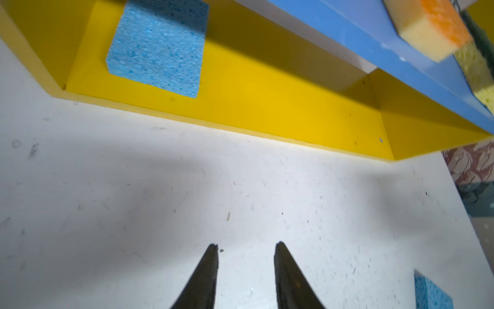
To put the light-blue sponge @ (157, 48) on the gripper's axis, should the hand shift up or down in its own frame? Move the gripper up.
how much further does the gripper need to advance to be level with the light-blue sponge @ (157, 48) Roughly 12.4cm ahead of the tips.
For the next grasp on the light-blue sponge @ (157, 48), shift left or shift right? The light-blue sponge @ (157, 48)? left.
